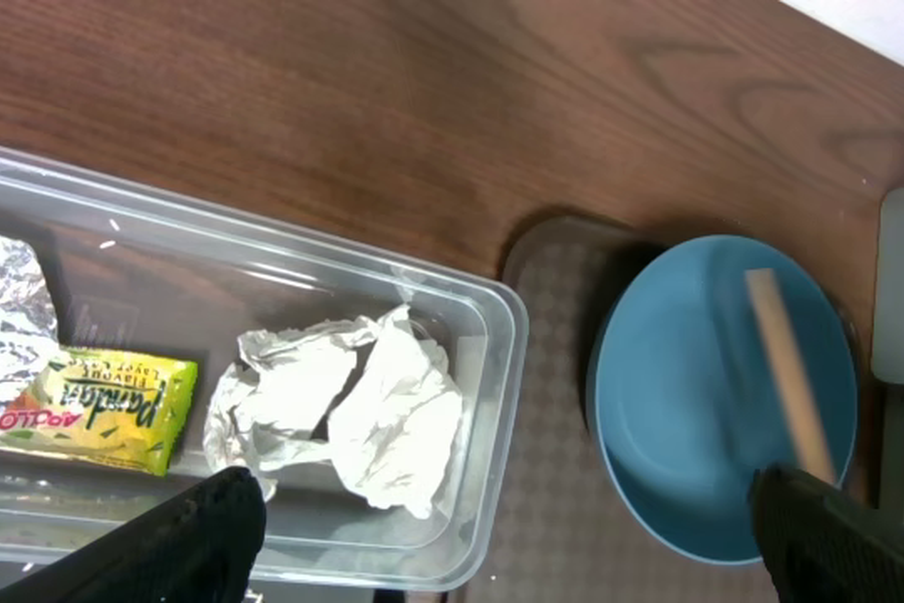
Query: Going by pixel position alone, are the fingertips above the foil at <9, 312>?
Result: No.
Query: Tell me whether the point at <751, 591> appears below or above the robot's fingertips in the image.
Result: In the image, the point at <751, 591> is below the robot's fingertips.
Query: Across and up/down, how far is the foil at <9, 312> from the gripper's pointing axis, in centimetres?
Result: Move the gripper 22.8 cm left and 4.1 cm down.
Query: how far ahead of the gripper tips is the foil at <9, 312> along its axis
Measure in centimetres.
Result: 15.0 cm in the pointing direction.
